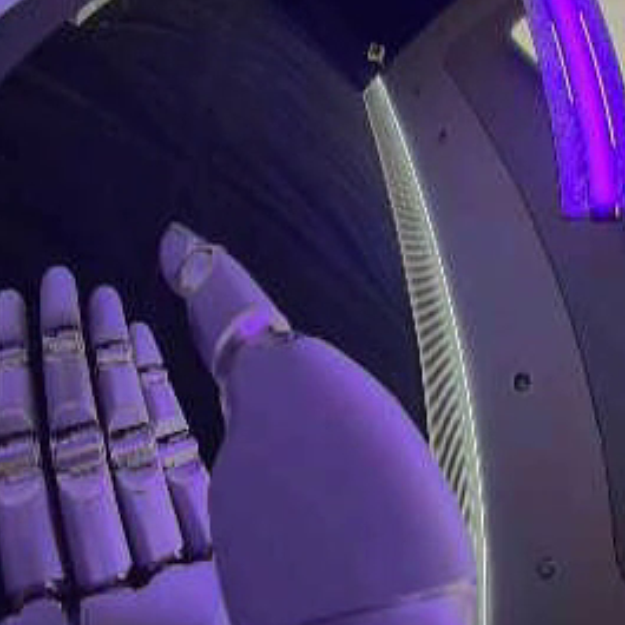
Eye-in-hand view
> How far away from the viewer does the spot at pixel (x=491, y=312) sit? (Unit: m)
1.49 m
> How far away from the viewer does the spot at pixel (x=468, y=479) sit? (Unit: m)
1.26 m
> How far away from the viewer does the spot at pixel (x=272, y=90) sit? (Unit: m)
1.45 m
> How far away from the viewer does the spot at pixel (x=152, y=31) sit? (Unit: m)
0.97 m
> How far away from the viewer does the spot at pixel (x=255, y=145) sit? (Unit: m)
1.19 m
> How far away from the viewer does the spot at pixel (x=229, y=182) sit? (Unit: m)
1.00 m
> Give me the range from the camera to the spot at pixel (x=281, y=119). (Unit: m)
1.41 m
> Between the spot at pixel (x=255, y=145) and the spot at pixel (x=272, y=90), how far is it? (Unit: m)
0.44 m
